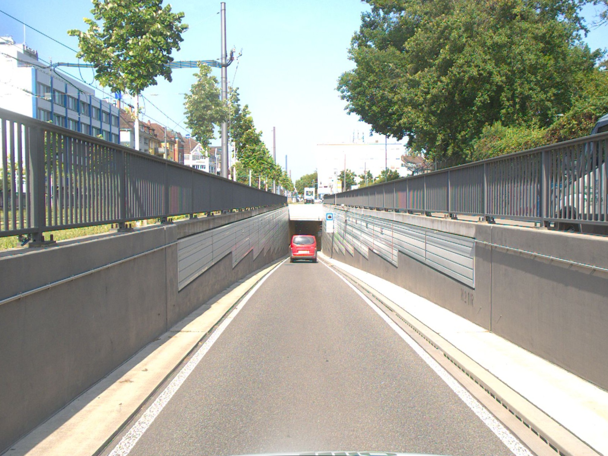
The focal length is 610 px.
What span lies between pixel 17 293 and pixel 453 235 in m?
9.05

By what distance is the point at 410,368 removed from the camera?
704 cm

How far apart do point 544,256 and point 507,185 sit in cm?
218

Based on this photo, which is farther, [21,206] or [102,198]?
[102,198]

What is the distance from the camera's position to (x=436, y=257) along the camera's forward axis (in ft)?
42.7

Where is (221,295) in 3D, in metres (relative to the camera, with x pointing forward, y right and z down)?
(14.56, -1.94, 1.53)

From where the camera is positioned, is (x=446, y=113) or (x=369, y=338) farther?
(x=446, y=113)

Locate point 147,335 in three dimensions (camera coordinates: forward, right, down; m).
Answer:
(7.85, -1.99, 1.30)

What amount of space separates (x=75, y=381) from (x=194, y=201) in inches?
302

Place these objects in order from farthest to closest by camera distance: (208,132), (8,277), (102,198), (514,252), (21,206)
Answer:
(208,132), (514,252), (102,198), (21,206), (8,277)

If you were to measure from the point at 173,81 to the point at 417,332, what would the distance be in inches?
320

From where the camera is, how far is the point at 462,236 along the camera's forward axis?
11.1 m

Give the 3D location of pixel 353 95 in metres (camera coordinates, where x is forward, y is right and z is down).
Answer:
(50.13, 4.02, -10.31)

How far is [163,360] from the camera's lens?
7020 millimetres

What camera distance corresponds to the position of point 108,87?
44.2 ft

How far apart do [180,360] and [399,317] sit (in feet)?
18.1

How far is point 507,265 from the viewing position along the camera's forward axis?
8541 millimetres

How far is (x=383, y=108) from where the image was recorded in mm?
54021

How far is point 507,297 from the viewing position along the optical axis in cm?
856

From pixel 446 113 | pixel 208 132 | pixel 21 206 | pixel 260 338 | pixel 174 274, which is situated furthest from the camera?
pixel 446 113

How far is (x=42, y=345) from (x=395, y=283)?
14.9 m

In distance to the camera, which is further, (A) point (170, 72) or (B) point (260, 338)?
(A) point (170, 72)

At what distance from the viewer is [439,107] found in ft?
124
